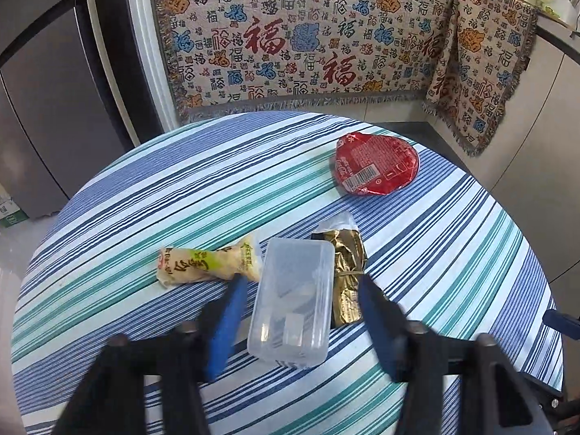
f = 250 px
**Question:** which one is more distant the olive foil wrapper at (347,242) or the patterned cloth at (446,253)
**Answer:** The patterned cloth sits farther back.

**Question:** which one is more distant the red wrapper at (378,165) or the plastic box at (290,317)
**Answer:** The red wrapper sits farther back.

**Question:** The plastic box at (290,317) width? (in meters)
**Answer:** 0.030 meters, roughly.

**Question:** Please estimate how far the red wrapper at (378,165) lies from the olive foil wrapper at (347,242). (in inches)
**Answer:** About 3.3 inches.

